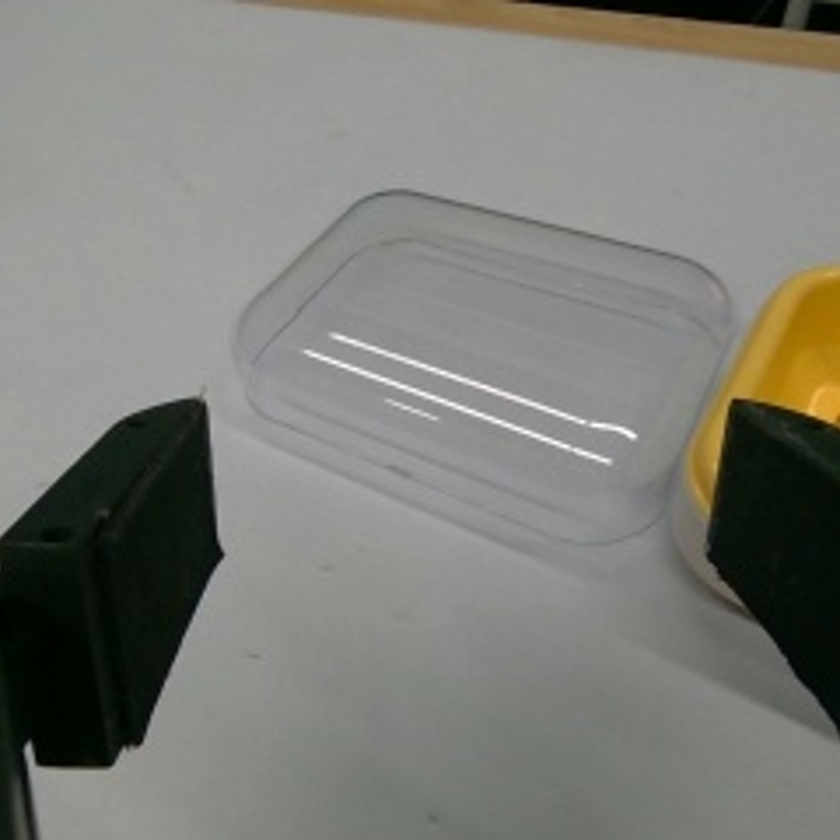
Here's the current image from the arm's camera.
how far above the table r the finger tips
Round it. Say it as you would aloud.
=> Seven centimetres.
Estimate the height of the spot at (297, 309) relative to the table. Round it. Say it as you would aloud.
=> Zero centimetres.
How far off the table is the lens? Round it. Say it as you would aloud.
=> Sixteen centimetres.
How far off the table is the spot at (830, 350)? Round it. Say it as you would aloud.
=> Two centimetres.
